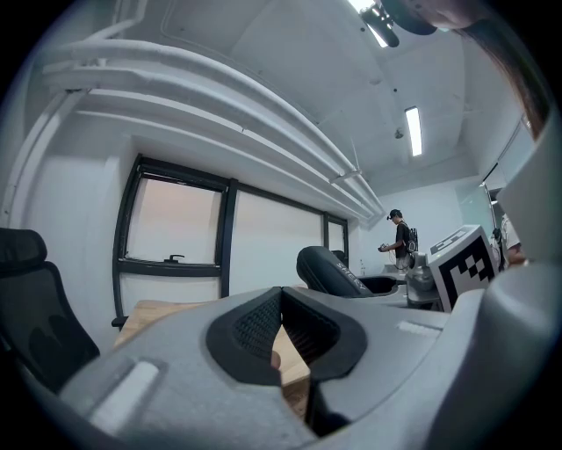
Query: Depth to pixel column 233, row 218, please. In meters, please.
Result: ~1.24 m
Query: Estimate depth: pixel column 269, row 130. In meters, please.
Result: ~0.92 m
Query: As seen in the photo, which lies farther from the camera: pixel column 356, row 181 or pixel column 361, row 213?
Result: pixel column 361, row 213
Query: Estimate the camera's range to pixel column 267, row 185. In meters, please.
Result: ~1.47 m
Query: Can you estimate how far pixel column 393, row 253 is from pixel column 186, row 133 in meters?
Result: ~4.25 m
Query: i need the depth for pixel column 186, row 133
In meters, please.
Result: ~0.80 m
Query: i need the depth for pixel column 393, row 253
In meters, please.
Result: ~2.65 m
